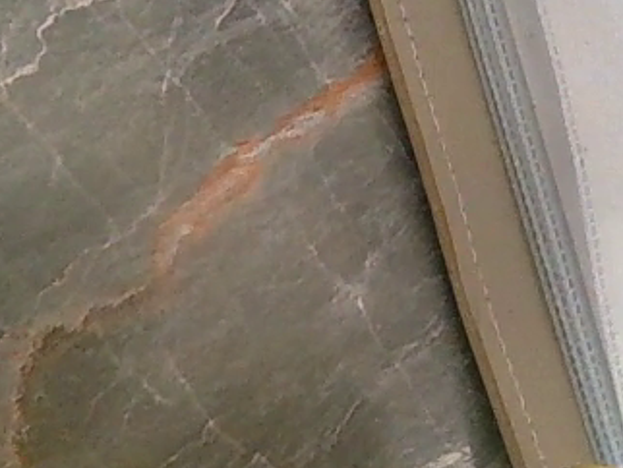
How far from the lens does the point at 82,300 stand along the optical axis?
0.103 metres

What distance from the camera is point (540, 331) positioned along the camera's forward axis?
0.387 ft

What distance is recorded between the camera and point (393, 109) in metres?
0.118

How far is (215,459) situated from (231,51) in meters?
0.058

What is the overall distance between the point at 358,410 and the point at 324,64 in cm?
5.2

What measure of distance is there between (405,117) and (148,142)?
0.038 m

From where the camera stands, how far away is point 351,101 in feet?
0.381

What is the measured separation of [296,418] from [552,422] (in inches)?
1.60

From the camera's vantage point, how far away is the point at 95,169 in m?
0.104

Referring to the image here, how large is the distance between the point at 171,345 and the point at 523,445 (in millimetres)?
57

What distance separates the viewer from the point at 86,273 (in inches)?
4.05

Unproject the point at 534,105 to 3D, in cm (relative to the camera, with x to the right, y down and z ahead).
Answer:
(3.4, -2.0, 11.4)

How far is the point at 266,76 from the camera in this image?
112 mm

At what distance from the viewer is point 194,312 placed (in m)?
0.107

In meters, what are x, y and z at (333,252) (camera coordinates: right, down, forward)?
(0.003, 0.003, 0.114)

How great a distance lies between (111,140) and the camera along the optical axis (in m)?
0.105

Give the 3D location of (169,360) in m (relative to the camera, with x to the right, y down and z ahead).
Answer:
(-0.019, 0.017, 0.106)

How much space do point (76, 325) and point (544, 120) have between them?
74mm
